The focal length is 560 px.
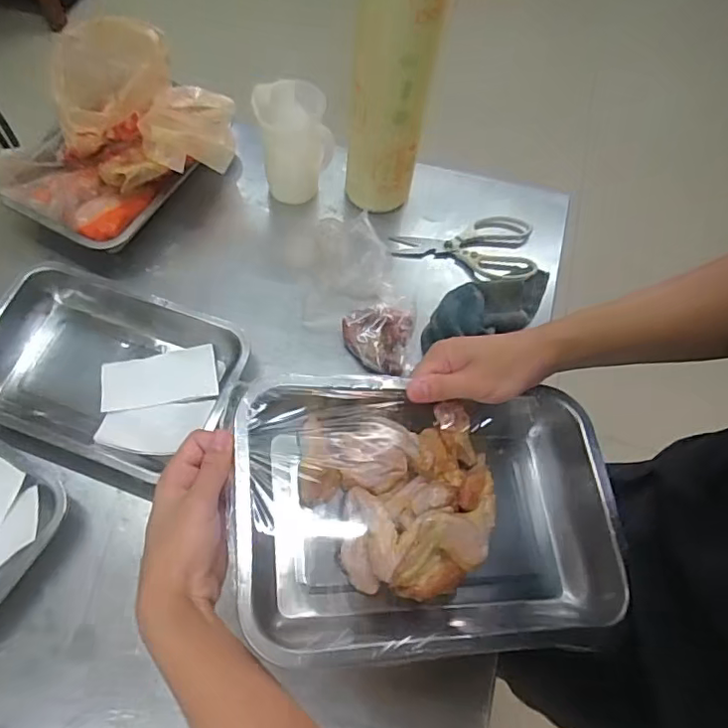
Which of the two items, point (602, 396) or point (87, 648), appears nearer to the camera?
point (87, 648)

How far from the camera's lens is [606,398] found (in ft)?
2.565

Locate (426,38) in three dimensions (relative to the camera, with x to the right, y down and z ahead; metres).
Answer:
(0.062, -0.334, 0.612)

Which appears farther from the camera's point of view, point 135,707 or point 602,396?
point 602,396

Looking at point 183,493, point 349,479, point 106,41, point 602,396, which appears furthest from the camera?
point 602,396

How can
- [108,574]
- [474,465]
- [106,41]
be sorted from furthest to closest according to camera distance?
[106,41] → [108,574] → [474,465]

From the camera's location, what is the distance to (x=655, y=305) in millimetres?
474

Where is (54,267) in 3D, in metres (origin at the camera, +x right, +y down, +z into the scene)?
(-0.387, -0.119, 0.675)

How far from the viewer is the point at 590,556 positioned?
0.475m

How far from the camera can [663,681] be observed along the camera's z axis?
42.6 centimetres

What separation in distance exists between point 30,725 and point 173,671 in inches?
12.76

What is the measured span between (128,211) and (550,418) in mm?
591

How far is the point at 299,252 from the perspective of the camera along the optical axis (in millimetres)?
803

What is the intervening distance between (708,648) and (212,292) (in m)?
0.632

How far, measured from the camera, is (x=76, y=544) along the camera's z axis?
0.578m

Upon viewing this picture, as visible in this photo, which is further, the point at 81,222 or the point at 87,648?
the point at 81,222

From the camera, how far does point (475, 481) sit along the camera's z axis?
0.445m

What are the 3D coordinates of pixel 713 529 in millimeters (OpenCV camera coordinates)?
(280, 135, 464)

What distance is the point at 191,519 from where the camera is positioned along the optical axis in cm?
37.2

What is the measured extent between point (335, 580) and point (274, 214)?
55.7 cm

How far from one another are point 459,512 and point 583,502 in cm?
13.5

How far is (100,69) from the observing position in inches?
27.84

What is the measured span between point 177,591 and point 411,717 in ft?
1.072
